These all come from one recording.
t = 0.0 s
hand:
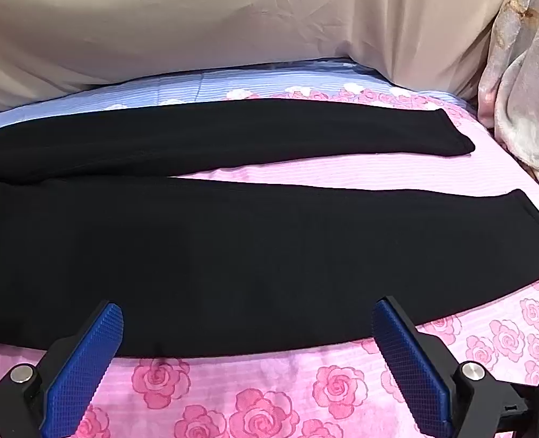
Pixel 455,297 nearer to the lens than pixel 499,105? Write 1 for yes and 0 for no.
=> 1
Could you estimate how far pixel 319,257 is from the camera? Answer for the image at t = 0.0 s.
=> The depth is 23.1 cm.
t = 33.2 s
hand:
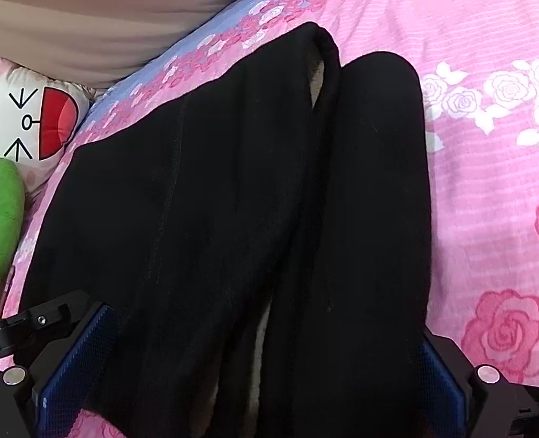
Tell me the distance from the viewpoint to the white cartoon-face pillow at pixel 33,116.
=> It's roughly 64.6 cm from the lens.
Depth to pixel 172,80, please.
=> Maybe 42.6 cm.
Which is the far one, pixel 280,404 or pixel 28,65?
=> Pixel 28,65 is further away.
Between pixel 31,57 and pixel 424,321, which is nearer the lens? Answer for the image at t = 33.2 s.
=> That's pixel 424,321.
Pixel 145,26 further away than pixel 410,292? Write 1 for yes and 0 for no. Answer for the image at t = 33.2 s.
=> 1
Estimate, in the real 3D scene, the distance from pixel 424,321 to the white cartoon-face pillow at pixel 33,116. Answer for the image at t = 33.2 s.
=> It's about 89.2 cm.
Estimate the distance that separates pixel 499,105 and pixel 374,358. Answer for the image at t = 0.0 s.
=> My estimate is 50.8 cm.
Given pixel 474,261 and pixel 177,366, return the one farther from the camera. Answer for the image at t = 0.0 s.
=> I think pixel 474,261.
